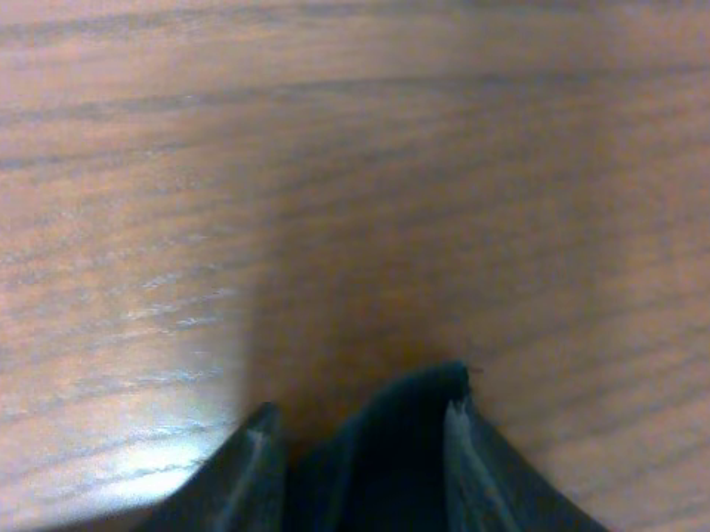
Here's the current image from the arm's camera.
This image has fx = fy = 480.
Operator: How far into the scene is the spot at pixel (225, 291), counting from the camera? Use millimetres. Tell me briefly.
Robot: In this image, the depth of the spot at pixel (225, 291) is roughly 100 millimetres.
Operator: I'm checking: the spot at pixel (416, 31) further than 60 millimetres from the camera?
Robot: yes
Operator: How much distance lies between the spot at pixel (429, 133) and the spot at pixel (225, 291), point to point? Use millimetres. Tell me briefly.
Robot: The spot at pixel (429, 133) and the spot at pixel (225, 291) are 54 millimetres apart.
